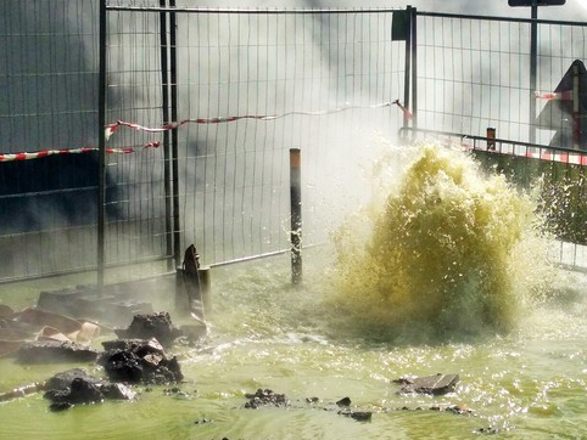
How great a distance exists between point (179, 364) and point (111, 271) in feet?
9.88

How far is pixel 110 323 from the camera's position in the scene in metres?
8.31

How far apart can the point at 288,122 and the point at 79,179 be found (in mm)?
4162

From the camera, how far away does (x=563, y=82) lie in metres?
10.3

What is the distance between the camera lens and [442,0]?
23491mm

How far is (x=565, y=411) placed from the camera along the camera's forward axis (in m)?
6.23

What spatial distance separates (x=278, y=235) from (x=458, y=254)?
358 cm

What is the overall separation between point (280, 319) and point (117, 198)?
342 centimetres

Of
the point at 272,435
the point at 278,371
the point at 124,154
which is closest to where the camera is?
the point at 272,435

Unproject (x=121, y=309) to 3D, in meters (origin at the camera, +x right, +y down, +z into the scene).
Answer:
(-1.22, 0.64, 8.44)

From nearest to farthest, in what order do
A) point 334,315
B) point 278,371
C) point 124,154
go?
point 278,371, point 334,315, point 124,154

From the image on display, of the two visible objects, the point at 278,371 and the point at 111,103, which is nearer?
the point at 278,371

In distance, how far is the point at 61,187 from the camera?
1053cm

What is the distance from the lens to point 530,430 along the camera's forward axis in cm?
595

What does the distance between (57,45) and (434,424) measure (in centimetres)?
715

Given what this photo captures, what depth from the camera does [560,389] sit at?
21.7ft

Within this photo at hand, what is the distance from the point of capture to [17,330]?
7931mm

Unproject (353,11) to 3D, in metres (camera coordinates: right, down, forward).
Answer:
(0.51, -1.75, 9.94)

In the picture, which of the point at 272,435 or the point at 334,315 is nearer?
the point at 272,435

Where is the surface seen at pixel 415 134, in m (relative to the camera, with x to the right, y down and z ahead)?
(1.08, -0.76, 10.40)

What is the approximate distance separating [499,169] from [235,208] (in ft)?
11.8

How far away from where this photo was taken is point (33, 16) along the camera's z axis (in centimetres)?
1185

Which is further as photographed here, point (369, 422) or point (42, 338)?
point (42, 338)
